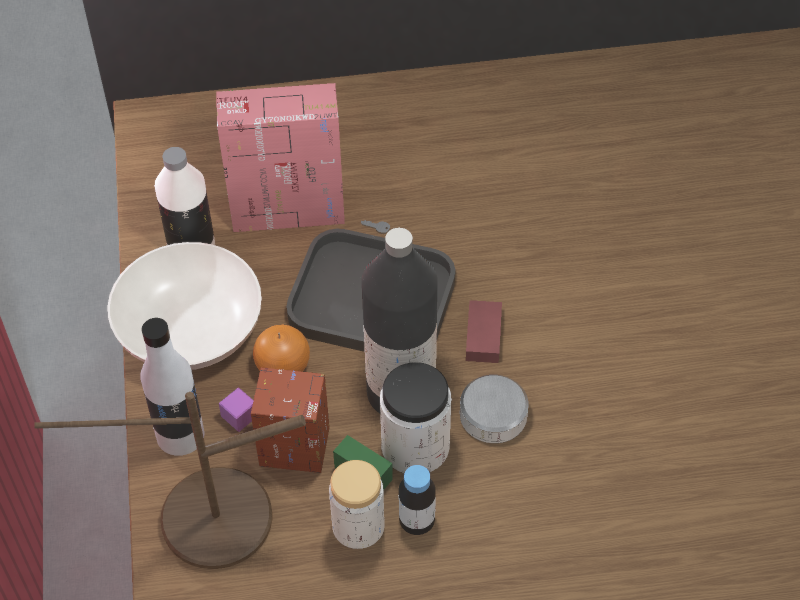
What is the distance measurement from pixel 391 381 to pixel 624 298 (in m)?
0.401

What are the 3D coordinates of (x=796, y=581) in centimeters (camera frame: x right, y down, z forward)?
(46.4, 32.9, 176.5)

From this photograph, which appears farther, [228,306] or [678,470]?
[228,306]

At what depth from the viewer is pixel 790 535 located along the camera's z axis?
5.908 feet

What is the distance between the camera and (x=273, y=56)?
86.94 inches

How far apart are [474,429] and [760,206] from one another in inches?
21.93

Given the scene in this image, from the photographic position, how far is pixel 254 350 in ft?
6.264

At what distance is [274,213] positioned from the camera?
2059 mm

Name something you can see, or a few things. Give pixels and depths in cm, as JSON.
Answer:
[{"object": "block", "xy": [483, 331], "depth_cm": 195.4}, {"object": "can", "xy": [493, 408], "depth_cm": 186.9}]

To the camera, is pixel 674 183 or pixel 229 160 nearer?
pixel 229 160

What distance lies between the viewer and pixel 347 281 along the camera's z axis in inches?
79.85

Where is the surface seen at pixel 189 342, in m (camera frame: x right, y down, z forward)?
(-0.275, 0.055, 1.970)

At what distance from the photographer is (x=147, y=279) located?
2006 mm

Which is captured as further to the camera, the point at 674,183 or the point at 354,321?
the point at 674,183

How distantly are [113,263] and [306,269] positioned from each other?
4.105 ft

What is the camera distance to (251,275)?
197.7cm

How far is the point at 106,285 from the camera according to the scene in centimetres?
314.5

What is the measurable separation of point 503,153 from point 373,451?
0.550 m
